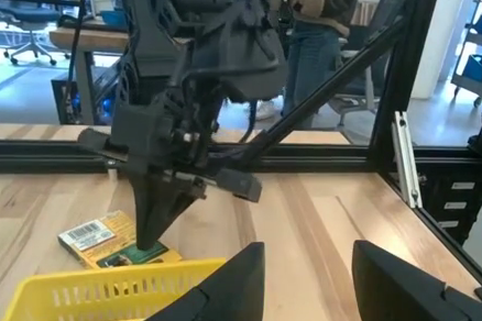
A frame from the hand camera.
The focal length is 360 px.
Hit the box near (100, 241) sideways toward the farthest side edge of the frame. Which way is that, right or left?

right

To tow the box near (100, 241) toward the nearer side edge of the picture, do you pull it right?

no

